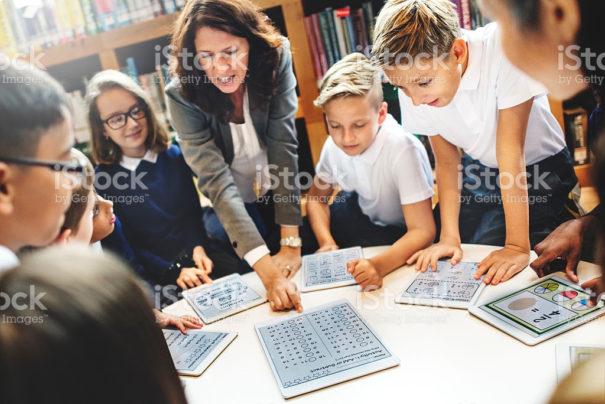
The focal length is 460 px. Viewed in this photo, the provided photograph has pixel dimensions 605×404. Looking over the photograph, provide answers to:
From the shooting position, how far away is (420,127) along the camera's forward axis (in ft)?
4.83

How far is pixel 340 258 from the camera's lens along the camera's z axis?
1.36m

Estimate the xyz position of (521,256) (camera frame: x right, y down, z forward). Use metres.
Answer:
(0.53, 0.13, 1.10)

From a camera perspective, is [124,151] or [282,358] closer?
[282,358]

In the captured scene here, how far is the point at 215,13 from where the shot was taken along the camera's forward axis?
1.33 meters

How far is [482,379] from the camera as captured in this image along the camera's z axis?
2.52 feet

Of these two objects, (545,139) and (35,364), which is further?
(545,139)

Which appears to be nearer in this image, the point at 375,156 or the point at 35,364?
the point at 35,364

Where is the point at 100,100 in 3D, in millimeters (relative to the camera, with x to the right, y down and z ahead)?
(-772, -389, 1741)

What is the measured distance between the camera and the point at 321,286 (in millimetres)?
1221

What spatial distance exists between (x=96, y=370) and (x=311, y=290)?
805 mm

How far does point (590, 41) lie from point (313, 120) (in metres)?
1.33

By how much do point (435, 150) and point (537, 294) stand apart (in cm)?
63

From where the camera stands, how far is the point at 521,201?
125 cm

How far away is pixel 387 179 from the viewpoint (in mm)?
1601

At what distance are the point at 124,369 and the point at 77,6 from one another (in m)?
2.21

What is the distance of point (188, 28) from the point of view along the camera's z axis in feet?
4.47

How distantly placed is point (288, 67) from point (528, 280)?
3.27ft

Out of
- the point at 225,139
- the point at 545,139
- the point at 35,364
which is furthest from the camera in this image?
the point at 225,139

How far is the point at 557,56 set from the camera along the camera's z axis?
83 centimetres

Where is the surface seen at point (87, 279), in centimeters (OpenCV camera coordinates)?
(-22, 8, 46)

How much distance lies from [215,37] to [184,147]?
0.40 meters

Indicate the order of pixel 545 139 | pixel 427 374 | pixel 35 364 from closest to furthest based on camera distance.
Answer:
pixel 35 364 → pixel 427 374 → pixel 545 139
